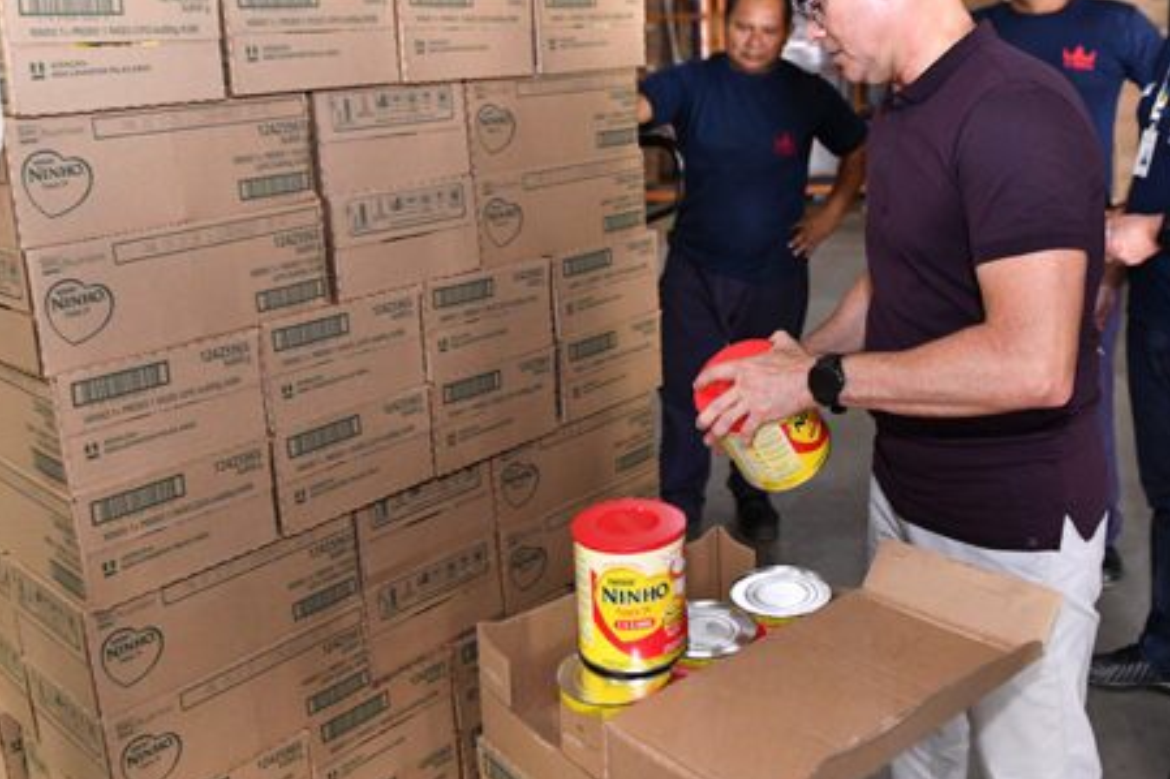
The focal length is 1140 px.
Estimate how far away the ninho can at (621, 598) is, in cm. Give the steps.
Opposite edges: (627, 498), (632, 678)
Actual size ≈ 22.3 cm
Size in the image = sqrt((632 - 627)^2 + (678 - 498)^2) = 180 px
Distance = focal length * actual size / size in the image = 1140 * 22.3 / 180 = 141.2 cm
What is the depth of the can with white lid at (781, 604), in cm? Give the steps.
Opposite edges: (740, 611), (818, 575)
Actual size ≈ 13.1 cm
Size in the image = sqrt((818 - 740)^2 + (611 - 575)^2) = 86 px
Distance = focal length * actual size / size in the image = 1140 * 13.1 / 86 = 173.7 cm
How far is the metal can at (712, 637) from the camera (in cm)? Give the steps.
Opposite edges: (687, 636), (756, 636)
Actual size ≈ 9.8 cm
Size in the image = 756 - 687 = 69 px
Distance = focal length * actual size / size in the image = 1140 * 9.8 / 69 = 161.9 cm
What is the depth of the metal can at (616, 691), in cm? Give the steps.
Opposite edges: (557, 669), (668, 684)
Actual size ≈ 14.2 cm
Size in the image = sqrt((668 - 557)^2 + (684 - 669)^2) = 112 px
Distance = focal length * actual size / size in the image = 1140 * 14.2 / 112 = 144.5 cm
